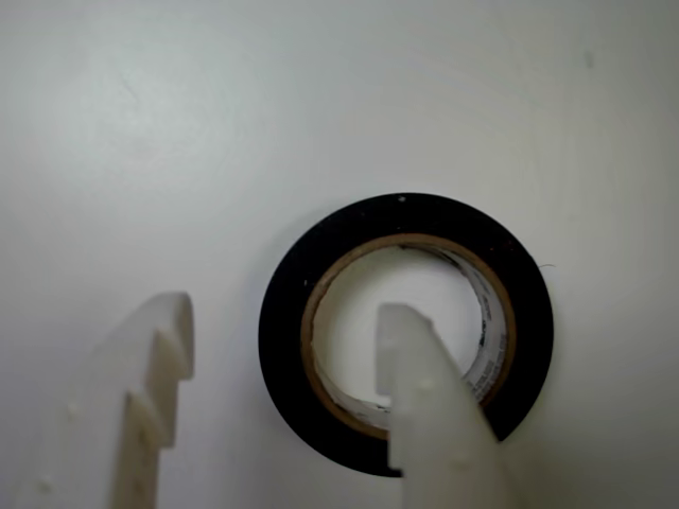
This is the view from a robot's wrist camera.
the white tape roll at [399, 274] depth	White tape roll not visible.
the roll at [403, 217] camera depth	4.7 in.
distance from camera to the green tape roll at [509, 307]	Can't see any green tape roll.
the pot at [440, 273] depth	Pot not visible.
